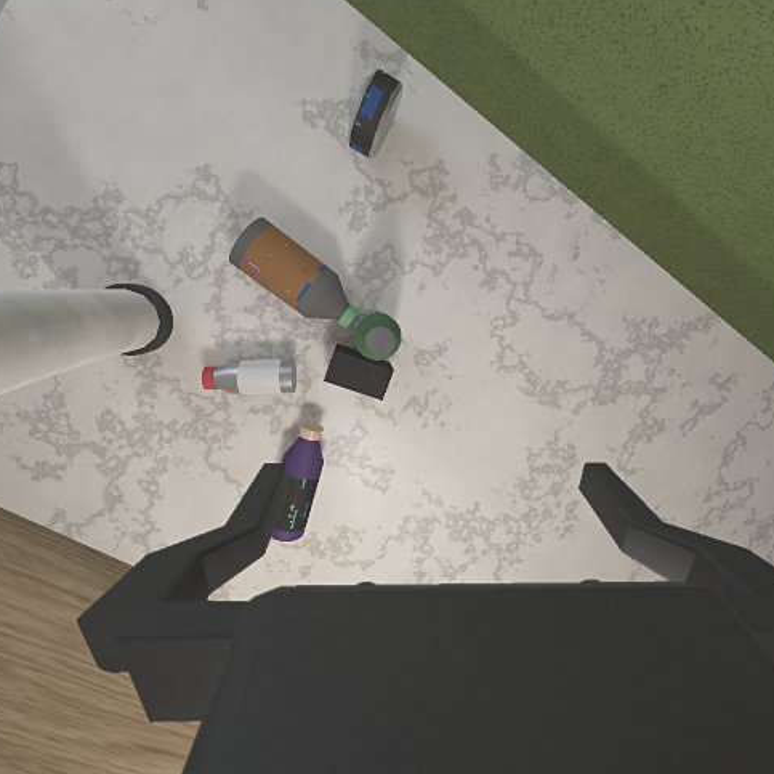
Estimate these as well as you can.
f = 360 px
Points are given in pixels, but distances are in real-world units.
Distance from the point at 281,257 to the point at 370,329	139mm
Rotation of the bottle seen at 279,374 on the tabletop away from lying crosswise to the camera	0 degrees
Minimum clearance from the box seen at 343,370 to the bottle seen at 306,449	71mm
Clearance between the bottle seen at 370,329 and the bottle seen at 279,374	87mm
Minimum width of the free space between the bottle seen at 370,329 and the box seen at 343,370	8mm
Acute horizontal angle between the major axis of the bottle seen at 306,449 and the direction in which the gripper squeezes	74 degrees
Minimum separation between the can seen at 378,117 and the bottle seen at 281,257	129mm
